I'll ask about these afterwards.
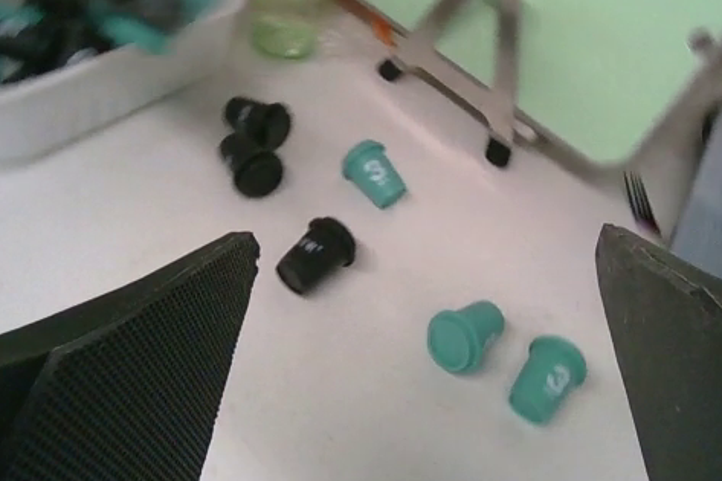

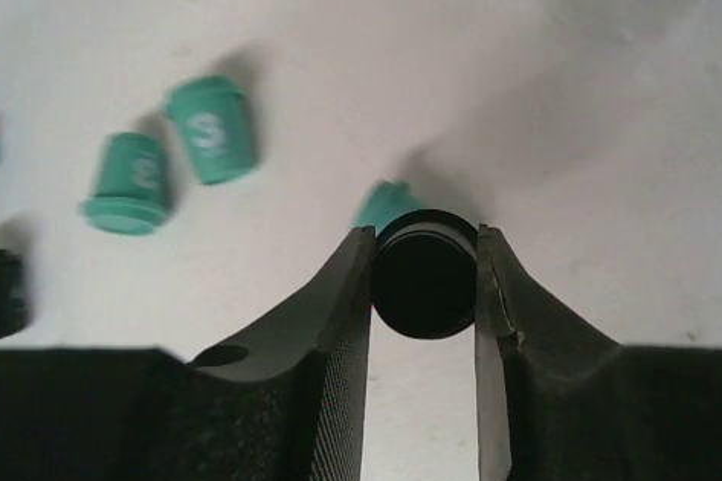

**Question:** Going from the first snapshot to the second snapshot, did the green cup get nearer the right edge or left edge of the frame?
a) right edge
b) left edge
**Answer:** b) left edge

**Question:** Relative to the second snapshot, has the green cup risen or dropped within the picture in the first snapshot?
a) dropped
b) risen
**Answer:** a) dropped

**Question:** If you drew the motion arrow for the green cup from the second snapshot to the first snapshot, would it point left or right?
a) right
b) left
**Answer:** a) right

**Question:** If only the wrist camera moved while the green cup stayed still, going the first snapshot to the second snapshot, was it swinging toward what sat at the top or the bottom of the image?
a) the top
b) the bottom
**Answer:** b) the bottom

